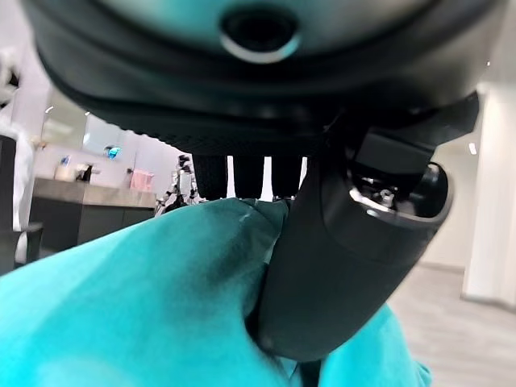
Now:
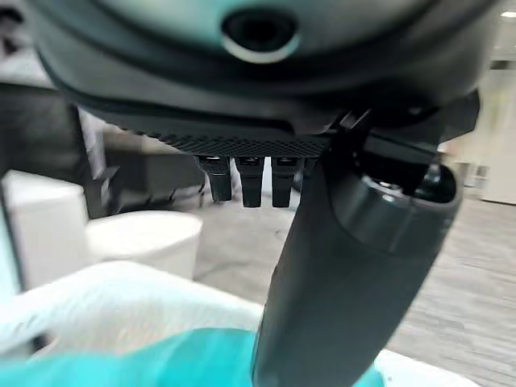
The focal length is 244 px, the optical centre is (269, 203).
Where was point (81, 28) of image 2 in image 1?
on the gripper
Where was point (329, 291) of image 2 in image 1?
on the gripper
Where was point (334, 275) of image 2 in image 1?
on the gripper
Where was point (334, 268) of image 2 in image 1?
on the gripper
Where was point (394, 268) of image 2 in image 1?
on the gripper
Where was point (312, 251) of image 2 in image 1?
on the gripper
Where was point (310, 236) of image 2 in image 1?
on the gripper
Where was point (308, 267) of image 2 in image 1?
on the gripper
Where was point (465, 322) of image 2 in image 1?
out of view
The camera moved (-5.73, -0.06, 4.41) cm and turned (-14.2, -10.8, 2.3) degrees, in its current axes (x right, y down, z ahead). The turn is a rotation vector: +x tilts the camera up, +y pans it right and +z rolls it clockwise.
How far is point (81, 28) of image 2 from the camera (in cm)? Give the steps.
In image 1: it moves with the camera, so can't triangulate
Depth by eye ≈ 4.1 cm
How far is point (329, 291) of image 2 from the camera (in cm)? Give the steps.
In image 1: it moves with the camera, so can't triangulate
Depth by eye ≈ 7.0 cm
